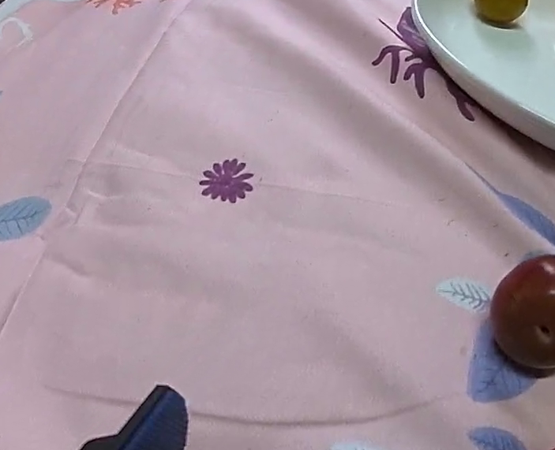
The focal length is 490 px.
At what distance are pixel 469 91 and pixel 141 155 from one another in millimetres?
173

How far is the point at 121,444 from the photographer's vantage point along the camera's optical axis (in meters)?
0.09

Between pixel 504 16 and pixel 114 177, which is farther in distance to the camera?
pixel 504 16

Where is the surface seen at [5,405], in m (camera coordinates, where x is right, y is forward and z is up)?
(-0.107, 0.154, -0.064)

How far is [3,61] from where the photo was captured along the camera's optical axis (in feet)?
1.04

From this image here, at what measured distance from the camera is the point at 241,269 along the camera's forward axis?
19.3cm

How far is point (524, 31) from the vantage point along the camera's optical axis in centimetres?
31.0

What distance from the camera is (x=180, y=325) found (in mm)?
178

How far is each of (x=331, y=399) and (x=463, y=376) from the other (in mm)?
47

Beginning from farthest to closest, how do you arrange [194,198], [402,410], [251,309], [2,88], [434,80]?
[2,88] > [434,80] > [194,198] > [251,309] > [402,410]

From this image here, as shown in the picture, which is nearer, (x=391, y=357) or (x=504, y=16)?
(x=391, y=357)

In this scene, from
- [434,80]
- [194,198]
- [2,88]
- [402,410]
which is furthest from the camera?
[2,88]

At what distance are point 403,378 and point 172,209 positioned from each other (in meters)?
0.12

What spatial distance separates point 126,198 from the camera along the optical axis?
0.22 meters

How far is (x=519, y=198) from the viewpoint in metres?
0.21

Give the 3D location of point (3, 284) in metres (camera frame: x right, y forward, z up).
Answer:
(-0.125, 0.193, -0.024)

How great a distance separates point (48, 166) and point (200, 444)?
16.9 centimetres

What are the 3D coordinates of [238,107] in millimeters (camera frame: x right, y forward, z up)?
(-23, 261, 64)

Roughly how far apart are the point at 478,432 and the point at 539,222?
0.11 m

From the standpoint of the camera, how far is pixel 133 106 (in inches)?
10.56

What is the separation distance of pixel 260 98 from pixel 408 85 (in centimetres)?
8.4

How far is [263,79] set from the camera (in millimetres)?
278

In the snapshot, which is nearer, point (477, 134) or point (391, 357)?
point (391, 357)
